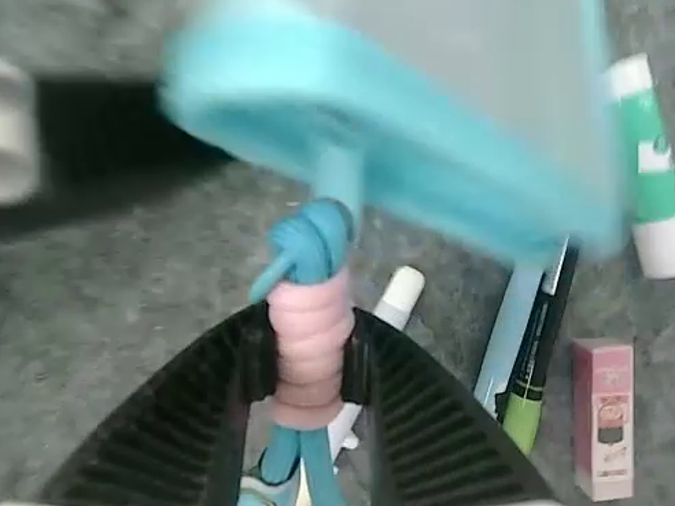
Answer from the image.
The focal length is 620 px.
If a pan meant to centre the light blue pen at (523, 285) went the wrong way, which edge of the view would the light blue pen at (523, 285) drift toward, left or right?

Right

From which side should air be blown at the light blue pen at (523, 285) to move it toward the photo's middle, right or left?

Right

